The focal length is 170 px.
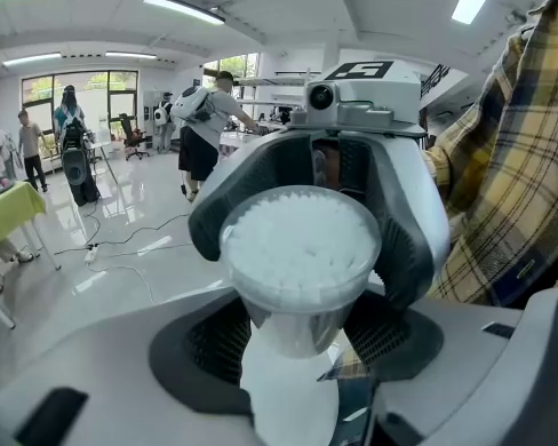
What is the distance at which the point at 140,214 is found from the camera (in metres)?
1.85

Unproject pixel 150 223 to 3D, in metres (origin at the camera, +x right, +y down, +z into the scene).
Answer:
(-1.460, 0.039, 1.748)

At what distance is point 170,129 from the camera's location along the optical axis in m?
4.59

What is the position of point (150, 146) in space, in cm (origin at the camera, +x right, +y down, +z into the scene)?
(-411.4, -226.5, 448.2)

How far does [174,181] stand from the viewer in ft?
9.23

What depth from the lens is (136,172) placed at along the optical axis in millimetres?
3006

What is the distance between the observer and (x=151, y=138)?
4.38 metres

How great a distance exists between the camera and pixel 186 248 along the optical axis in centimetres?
153.4

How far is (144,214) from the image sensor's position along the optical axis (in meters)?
1.87

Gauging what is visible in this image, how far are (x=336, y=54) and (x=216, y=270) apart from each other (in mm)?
3629

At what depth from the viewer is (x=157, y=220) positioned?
181.7 centimetres

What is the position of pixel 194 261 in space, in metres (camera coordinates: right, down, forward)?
(-0.723, 0.339, 1.430)

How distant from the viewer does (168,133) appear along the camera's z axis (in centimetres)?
455.8

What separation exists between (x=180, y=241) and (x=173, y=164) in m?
3.03
